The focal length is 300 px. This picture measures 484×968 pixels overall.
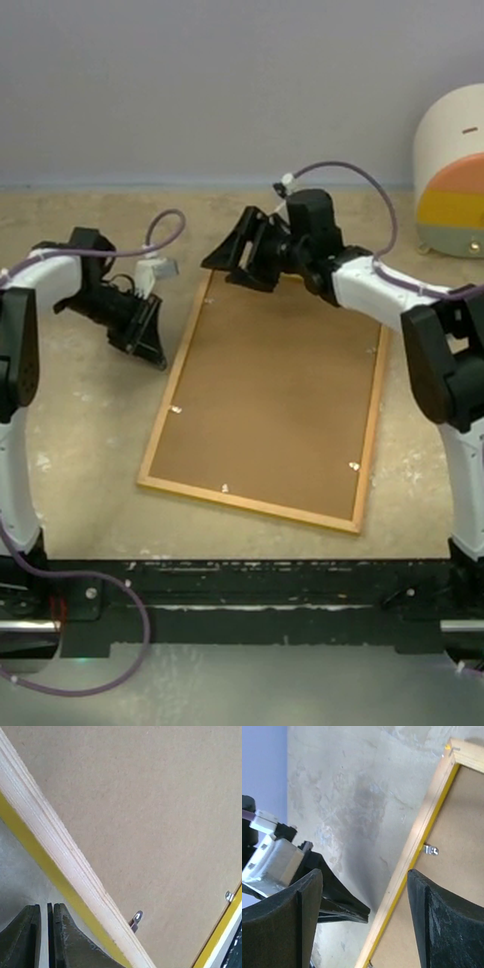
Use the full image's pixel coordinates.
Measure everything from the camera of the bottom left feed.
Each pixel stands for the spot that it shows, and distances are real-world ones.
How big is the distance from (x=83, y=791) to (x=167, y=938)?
0.509ft

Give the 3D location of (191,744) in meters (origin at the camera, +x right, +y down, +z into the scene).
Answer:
(0.048, -0.071, 0.224)

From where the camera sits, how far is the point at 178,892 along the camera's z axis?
252 mm

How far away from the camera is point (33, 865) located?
0.144 m

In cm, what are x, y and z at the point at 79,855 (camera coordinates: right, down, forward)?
(-2.2, 0.4, 15.2)

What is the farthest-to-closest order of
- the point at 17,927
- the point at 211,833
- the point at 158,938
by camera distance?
the point at 211,833, the point at 158,938, the point at 17,927

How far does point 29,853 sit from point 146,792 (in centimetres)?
9.0

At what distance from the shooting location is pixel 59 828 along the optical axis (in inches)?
5.41

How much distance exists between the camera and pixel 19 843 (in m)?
0.135

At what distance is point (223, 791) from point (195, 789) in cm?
4.5

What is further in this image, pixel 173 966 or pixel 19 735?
pixel 173 966

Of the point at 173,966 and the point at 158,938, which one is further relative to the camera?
the point at 173,966

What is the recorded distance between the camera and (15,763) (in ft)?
0.367

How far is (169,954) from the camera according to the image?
0.872 feet

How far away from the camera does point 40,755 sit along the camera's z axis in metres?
0.134

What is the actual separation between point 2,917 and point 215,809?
0.648 feet

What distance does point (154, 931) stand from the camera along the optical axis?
0.239 m
